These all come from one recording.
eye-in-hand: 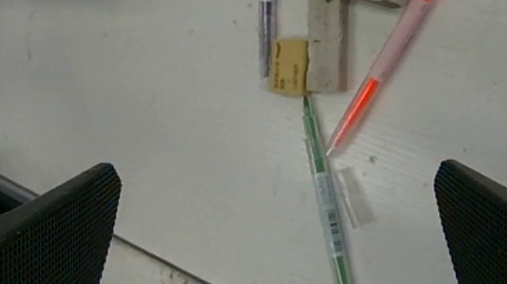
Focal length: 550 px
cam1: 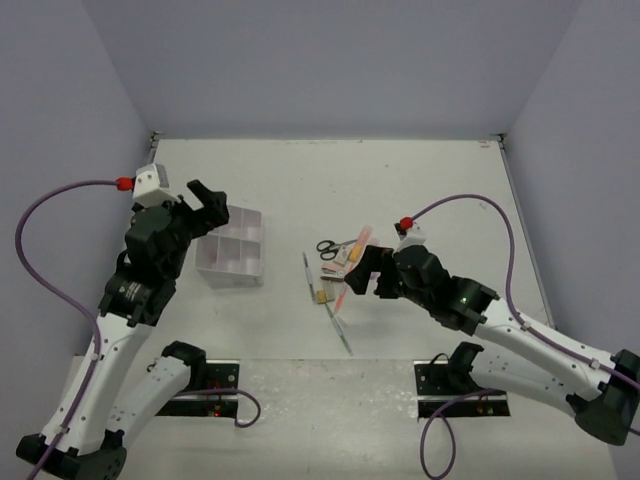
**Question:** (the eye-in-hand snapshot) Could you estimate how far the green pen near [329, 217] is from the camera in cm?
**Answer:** 30.8 cm

